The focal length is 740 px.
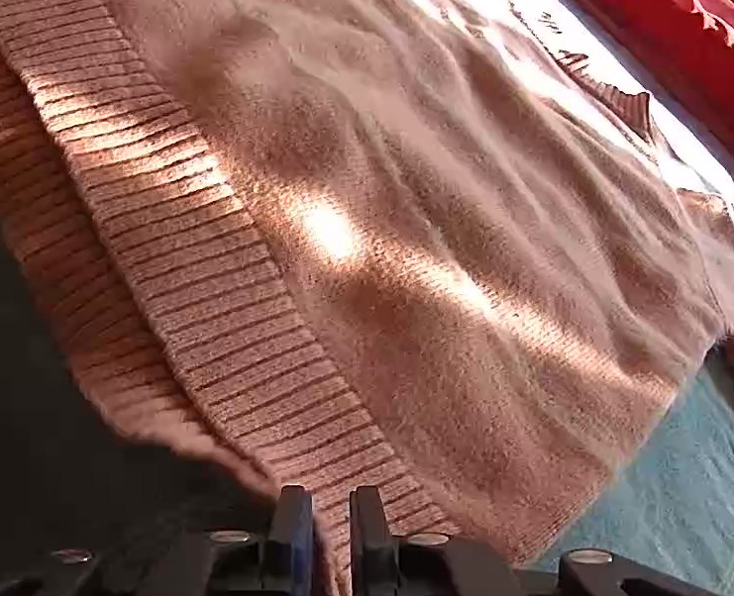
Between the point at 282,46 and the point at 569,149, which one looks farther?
the point at 569,149

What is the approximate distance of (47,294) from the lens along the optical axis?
0.668 feet

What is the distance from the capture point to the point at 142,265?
0.217 m

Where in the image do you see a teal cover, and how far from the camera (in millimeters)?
[676, 495], 317 millimeters

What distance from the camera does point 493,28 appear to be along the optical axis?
0.547m

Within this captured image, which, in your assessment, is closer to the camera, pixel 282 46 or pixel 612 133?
pixel 282 46

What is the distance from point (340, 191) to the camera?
0.956 ft

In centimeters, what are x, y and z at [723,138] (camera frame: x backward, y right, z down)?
(-84.3, 45.0, -20.5)

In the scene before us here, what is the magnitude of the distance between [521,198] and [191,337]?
0.683 feet

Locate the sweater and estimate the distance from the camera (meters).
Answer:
(319, 128), 0.308 meters

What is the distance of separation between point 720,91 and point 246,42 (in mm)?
729

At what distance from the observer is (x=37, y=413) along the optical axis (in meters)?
0.188

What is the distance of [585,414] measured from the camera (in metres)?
0.294

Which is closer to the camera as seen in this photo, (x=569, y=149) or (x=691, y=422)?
(x=691, y=422)

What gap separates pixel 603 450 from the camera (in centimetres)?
28.5

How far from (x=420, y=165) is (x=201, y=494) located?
0.196 metres

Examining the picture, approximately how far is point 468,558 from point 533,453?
17.7 centimetres

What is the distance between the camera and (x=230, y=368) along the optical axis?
0.698 feet

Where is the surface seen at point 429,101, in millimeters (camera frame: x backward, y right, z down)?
(-378, 33, -103)
